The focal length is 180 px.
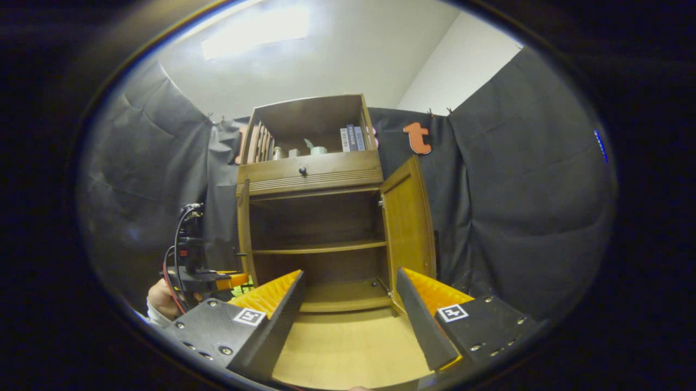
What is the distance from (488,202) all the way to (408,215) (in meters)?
0.840

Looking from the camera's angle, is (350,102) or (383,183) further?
(350,102)

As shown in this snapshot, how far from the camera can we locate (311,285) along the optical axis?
0.848 metres

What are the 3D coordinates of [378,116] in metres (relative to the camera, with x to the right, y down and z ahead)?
(0.208, -0.665, 1.075)

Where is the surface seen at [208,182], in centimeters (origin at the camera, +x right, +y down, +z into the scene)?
(-85.6, -12.3, 79.7)

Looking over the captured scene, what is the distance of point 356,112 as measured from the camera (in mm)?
867

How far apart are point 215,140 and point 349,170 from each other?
105.3 centimetres

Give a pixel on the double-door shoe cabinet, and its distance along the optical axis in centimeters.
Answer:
(312,217), 91.4 centimeters

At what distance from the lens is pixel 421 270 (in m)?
0.328

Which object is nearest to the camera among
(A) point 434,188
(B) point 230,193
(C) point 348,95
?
(C) point 348,95

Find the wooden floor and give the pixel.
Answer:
(348,352)

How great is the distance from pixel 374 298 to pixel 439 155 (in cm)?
105.9

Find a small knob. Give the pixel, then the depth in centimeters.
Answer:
(303,170), 57.3 centimeters

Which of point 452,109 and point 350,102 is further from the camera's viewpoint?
point 452,109

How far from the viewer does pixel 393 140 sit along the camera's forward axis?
3.446 feet

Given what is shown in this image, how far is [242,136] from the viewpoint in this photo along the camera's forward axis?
951 millimetres

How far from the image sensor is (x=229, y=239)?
2.612 feet

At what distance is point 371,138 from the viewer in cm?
67.6

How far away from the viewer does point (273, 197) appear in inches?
22.66

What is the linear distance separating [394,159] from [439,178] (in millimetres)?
331
